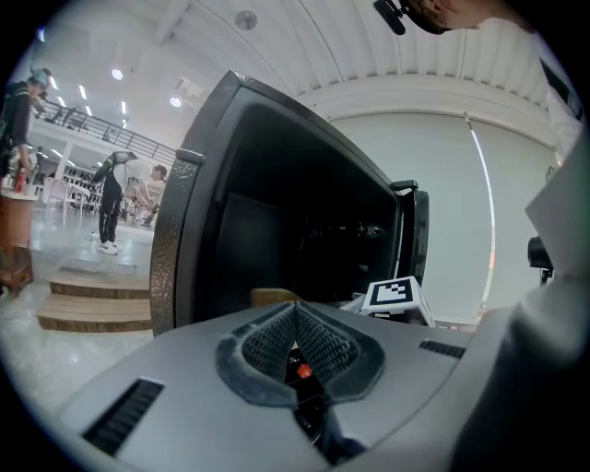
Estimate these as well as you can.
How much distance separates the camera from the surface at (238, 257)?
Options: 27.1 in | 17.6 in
17.6 in
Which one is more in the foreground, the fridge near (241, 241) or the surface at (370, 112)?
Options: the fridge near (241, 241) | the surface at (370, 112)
the fridge near (241, 241)
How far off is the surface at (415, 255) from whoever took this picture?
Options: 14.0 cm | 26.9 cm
26.9 cm
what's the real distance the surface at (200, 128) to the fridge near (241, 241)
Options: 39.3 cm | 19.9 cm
39.3 cm
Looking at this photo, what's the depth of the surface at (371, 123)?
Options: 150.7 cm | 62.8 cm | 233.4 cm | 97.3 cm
150.7 cm
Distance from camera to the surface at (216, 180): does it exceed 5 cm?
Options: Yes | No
Yes
